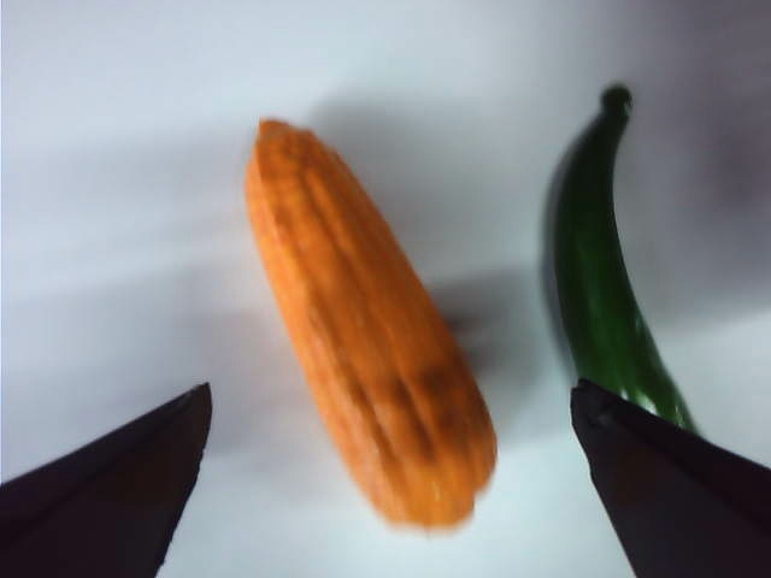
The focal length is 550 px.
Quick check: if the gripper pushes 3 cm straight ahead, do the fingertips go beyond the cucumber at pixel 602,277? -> no
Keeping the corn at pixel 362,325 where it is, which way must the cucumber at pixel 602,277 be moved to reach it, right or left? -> left
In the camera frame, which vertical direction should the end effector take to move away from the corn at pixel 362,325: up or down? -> down
